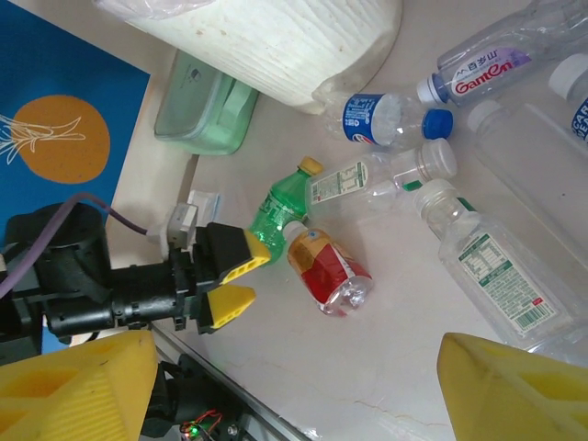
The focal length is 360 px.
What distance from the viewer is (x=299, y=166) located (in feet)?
1.534

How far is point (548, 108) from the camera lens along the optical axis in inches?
12.10

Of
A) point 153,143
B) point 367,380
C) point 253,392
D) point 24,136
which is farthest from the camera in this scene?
point 153,143

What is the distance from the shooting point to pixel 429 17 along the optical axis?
432 mm

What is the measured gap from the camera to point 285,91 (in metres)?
0.475

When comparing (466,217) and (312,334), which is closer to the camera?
(466,217)

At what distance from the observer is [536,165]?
0.265 m

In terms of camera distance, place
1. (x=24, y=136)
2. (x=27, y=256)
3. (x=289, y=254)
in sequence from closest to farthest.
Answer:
(x=27, y=256) < (x=289, y=254) < (x=24, y=136)

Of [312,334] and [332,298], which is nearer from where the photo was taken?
[332,298]

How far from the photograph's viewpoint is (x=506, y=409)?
66mm

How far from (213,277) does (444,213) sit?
0.214m

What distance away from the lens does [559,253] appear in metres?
0.283

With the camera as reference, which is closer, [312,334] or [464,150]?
[464,150]

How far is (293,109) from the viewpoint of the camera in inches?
22.90

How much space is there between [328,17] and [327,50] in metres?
0.037

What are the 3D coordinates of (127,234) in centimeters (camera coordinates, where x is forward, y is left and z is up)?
(75.7, 34.7, -3.0)

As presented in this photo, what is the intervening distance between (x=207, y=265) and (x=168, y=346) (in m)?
0.430

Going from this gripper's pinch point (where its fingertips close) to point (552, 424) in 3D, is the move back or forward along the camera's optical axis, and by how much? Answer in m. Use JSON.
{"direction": "back", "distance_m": 0.039}

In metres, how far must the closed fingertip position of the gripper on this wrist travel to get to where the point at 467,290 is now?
0.229

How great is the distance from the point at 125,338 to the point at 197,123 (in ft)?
1.909

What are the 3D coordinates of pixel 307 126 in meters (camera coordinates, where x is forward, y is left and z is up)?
(0.547, -0.023, 0.143)

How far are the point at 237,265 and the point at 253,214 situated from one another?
0.259 meters

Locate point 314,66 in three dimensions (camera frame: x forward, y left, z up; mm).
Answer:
(432, -27, 185)

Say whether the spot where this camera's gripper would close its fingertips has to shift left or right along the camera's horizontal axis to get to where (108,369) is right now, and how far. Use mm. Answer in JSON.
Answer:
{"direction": "left", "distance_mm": 38}

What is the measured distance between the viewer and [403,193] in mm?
376

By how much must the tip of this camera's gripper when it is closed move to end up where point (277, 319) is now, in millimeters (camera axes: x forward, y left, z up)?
(398, 21, -101)

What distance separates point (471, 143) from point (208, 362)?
49.6 centimetres
